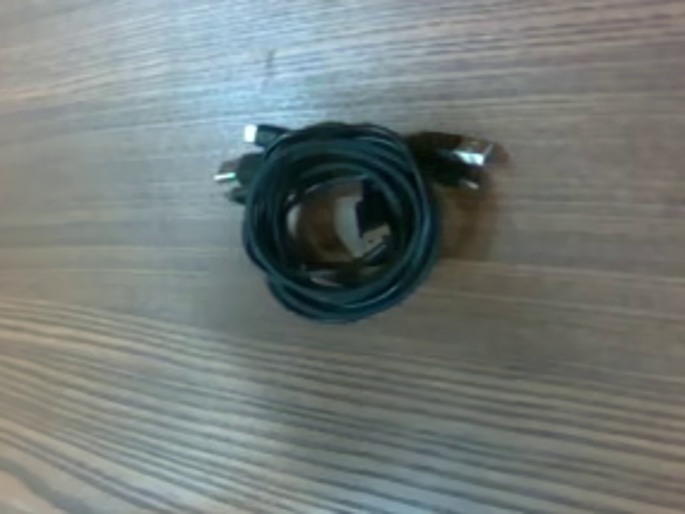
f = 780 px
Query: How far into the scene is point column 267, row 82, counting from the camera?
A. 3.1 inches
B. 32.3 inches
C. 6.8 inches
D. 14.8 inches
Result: D
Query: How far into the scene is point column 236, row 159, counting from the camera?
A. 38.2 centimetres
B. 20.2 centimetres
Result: A
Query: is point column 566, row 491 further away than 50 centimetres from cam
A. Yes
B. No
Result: B
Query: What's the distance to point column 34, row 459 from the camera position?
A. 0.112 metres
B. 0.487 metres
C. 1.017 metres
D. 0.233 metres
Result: B
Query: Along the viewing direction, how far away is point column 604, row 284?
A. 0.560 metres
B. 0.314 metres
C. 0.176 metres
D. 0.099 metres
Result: B
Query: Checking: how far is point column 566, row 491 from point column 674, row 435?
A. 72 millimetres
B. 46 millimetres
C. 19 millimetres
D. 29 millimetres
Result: B
